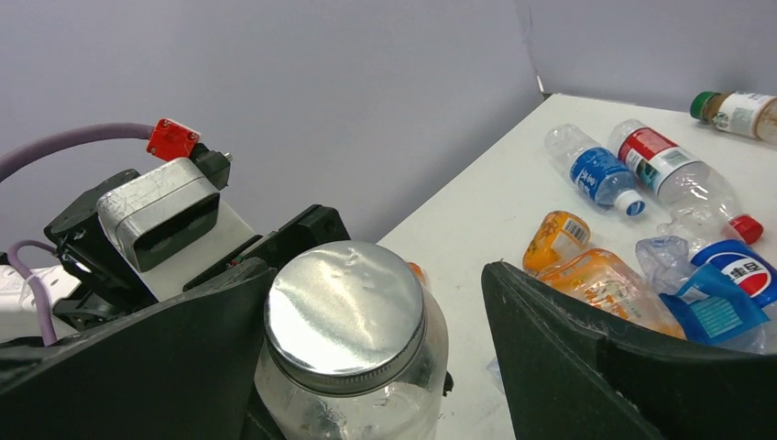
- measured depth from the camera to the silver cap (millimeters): 112
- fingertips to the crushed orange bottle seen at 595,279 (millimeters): 361
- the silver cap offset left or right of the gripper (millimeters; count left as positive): 9
